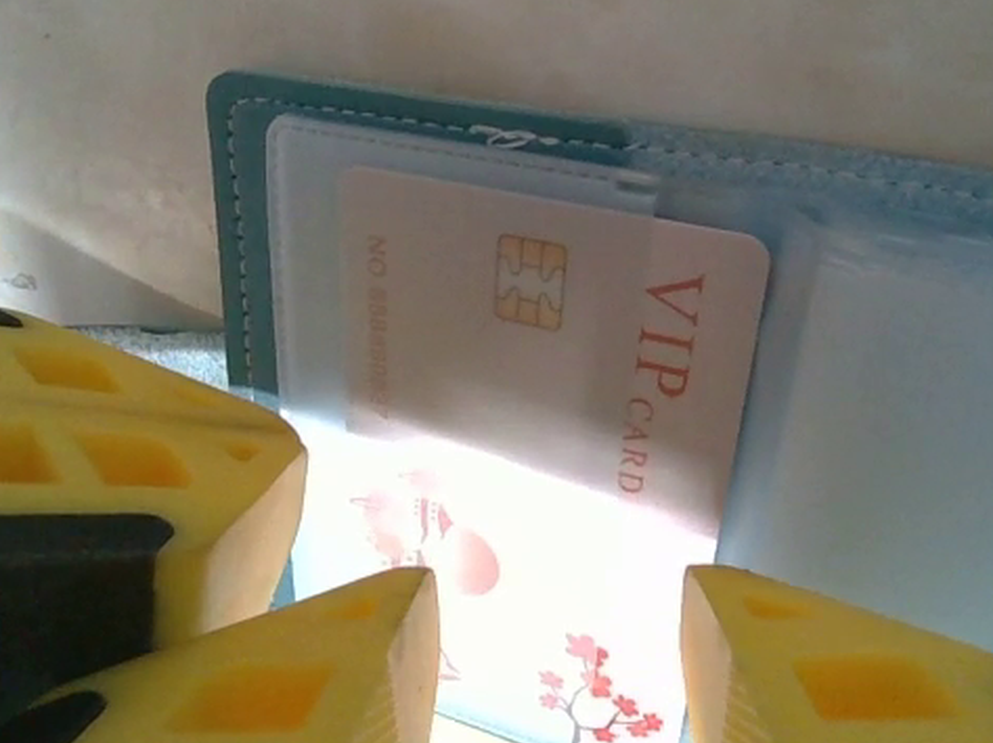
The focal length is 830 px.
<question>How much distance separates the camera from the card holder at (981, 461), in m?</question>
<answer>approx. 0.092 m</answer>
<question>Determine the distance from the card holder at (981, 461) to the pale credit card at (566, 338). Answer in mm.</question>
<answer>approx. 49 mm</answer>
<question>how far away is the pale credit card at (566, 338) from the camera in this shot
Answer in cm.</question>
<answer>approx. 9.9 cm</answer>
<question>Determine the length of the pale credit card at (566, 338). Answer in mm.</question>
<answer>approx. 52 mm</answer>
